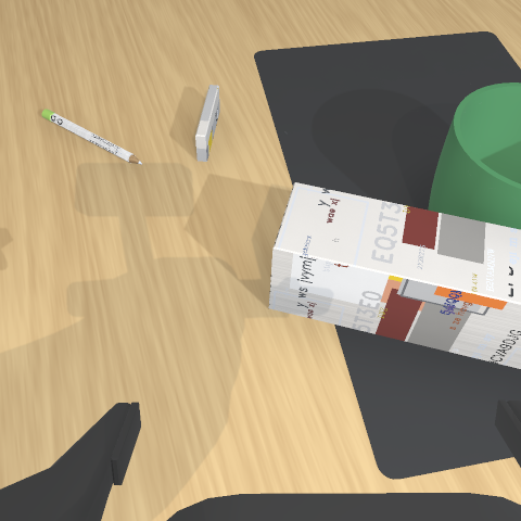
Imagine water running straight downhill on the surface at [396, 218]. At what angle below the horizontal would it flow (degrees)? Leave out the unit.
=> 0
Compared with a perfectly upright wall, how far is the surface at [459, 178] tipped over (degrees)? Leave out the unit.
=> 1
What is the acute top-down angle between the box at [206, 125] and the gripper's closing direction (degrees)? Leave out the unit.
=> 83
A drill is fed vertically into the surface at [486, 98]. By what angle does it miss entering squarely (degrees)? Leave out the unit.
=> 90
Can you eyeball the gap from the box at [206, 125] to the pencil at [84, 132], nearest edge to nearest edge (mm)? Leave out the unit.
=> 43
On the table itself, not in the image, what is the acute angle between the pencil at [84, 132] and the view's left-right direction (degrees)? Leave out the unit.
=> 33
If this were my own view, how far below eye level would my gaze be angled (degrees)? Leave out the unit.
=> 53
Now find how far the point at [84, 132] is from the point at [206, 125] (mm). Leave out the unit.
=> 102
